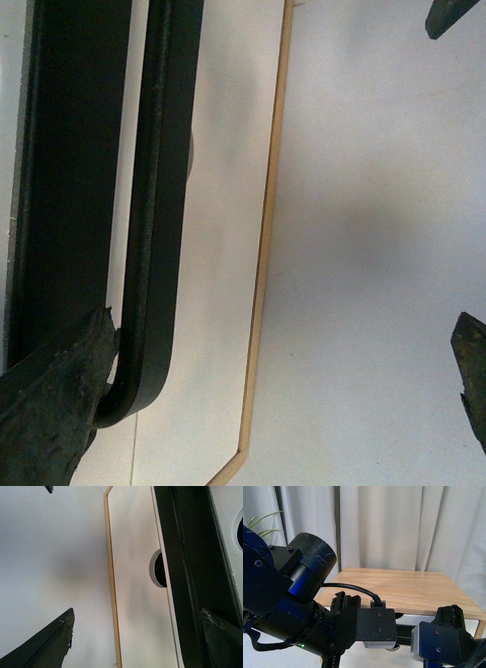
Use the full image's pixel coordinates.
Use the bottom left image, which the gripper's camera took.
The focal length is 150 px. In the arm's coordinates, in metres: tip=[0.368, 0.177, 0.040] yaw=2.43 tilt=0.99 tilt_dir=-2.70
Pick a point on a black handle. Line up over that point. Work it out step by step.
Black handle: at (189, 580)
Spot straight below the gripper: (74, 622)
Offset right in the image ≈ 0.018 m
Offset up in the image ≈ 0.016 m
Image right, in the arm's axes = (cos(yaw), sin(yaw)) = (cos(2.43), sin(2.43)) = (-0.757, 0.653)
Image up, in the arm's axes = (-sin(yaw), cos(yaw)) = (-0.653, -0.757)
Move = offset right · image right + offset up · image up = 0.018 · (-0.757, 0.653) + 0.016 · (-0.653, -0.757) = (-0.024, 0.000) m
Target = tip + move = (0.368, 0.177) + (-0.024, 0.000) = (0.344, 0.177) m
Distance to move = √((-0.024)² + 0.000²) = 0.024 m
Already lined up (within 0.02 m)? 0.024 ≥ 0.02, so no
